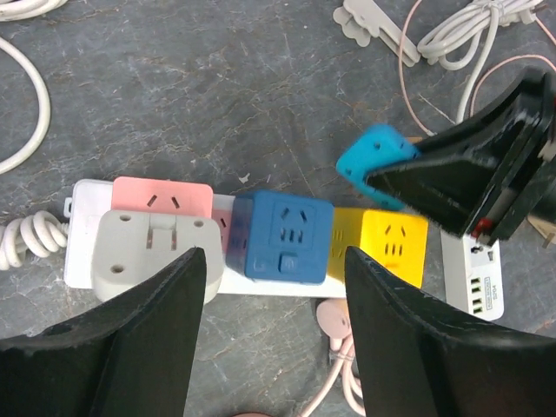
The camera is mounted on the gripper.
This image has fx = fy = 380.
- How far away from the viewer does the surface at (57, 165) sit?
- 28.7 centimetres
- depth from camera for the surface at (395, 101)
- 38.5 centimetres
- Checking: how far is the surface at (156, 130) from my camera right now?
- 31.0 centimetres
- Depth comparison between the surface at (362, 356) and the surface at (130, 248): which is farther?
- the surface at (130, 248)
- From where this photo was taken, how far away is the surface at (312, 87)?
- 35.4 centimetres
